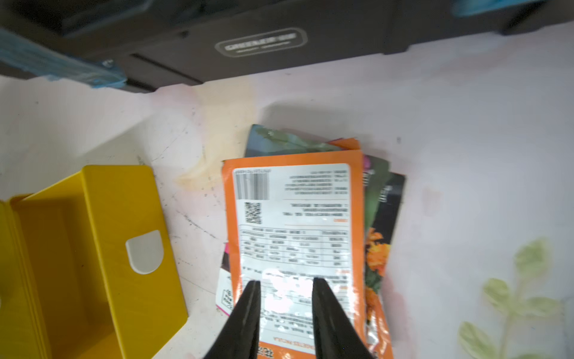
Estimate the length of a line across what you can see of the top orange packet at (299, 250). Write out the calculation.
Actual size ≈ 11.2 cm
Opposite edges: (229, 251), (363, 250)
Apparent size = √((363 - 229)² + (251 - 250)²) = 134 px
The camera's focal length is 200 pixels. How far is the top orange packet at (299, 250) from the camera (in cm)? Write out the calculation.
Distance = focal length · actual size / apparent size = 200 · 11.2 / 134 = 16.7 cm
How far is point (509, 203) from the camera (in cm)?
13.7
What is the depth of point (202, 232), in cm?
22.9
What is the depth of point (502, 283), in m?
0.141
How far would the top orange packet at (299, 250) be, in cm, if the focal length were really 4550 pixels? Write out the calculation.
Distance = focal length · actual size / apparent size = 4550 · 11.2 / 134 = 380.3 cm
